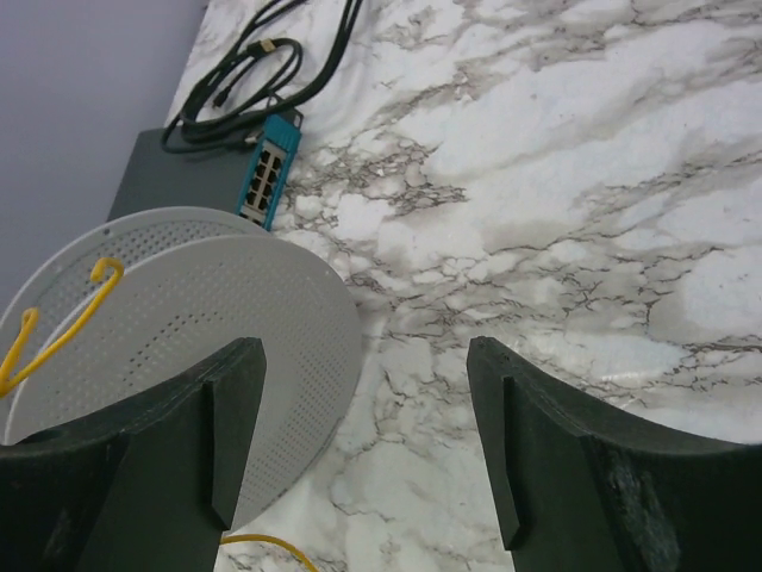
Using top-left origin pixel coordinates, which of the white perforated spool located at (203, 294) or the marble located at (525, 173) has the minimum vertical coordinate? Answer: the marble
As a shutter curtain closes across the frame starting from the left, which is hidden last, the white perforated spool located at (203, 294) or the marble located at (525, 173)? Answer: the marble
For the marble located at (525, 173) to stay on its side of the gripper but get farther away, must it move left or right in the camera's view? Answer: right
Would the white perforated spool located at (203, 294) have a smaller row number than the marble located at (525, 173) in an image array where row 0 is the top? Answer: no
